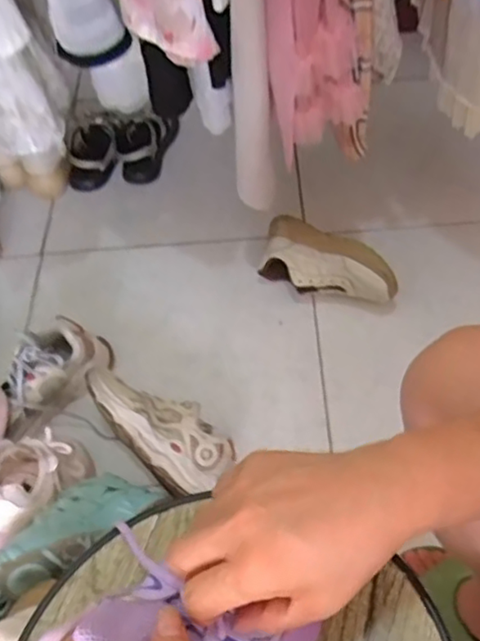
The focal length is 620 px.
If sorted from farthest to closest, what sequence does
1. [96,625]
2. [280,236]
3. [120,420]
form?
[280,236], [120,420], [96,625]

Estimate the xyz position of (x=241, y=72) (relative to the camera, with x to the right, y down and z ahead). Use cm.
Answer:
(0.6, -31.5, 84.6)

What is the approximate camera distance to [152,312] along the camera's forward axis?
3.586 ft

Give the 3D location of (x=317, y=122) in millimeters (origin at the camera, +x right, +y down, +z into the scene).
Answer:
(106, -260, 856)

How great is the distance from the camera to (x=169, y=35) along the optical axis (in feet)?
2.483

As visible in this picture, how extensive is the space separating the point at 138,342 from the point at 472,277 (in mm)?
588

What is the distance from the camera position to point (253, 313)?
3.507 feet

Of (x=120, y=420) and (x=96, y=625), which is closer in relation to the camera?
(x=96, y=625)

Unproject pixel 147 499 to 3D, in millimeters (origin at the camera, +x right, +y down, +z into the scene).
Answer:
(-119, 233, 806)

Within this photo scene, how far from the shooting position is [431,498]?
296mm

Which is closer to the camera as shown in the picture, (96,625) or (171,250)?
(96,625)

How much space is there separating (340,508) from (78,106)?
125.3 cm

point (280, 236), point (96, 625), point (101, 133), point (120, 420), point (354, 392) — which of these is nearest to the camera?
point (96, 625)

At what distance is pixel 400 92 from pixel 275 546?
107.6 centimetres

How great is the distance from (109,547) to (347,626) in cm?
17.2

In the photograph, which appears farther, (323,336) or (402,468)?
(323,336)

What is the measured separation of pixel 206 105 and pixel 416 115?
447 mm

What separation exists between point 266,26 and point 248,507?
0.656 meters

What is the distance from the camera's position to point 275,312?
106.5cm

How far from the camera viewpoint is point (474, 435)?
31.1 centimetres

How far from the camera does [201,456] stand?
2.719 feet

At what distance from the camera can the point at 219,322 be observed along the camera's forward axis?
1.062m

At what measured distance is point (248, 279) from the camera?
111.1 centimetres
